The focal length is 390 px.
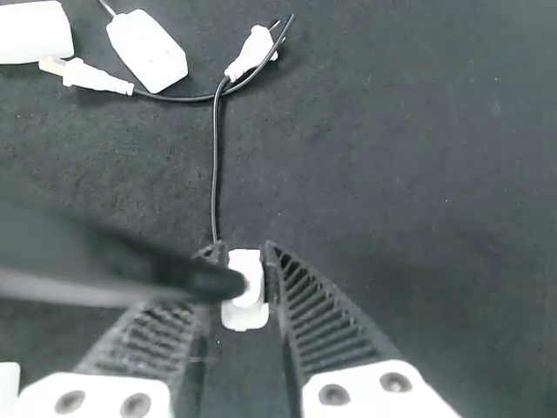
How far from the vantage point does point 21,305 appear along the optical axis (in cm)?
21.5

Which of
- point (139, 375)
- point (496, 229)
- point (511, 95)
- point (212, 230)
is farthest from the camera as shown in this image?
point (511, 95)

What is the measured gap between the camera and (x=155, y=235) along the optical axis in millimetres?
233

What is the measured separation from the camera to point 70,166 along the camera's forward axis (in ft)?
0.78

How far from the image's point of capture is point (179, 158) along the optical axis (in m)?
0.25

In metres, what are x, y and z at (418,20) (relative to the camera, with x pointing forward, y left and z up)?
(0.300, -0.109, 0.138)

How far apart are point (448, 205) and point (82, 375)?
0.24 metres

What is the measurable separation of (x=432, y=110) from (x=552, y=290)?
141mm

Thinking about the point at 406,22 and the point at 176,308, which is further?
the point at 406,22

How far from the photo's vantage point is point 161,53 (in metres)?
0.25

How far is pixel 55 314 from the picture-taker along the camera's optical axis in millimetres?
216

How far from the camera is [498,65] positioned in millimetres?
297

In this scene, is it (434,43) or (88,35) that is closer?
(88,35)

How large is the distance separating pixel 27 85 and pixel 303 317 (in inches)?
9.69

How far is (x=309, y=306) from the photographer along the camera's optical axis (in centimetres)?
10.0

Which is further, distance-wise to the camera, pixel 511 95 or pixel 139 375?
pixel 511 95

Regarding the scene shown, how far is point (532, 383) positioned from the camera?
0.767ft

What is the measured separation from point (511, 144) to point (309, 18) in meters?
0.17

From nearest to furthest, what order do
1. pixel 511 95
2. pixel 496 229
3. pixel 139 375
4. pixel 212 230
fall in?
pixel 139 375 → pixel 212 230 → pixel 496 229 → pixel 511 95

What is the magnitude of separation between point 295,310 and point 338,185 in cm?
16.5

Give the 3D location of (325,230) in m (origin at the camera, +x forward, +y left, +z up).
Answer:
(0.246, -0.032, -0.017)

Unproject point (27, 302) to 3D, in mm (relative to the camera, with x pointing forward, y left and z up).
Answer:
(216, 134, -54)

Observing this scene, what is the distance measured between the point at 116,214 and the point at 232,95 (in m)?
0.11
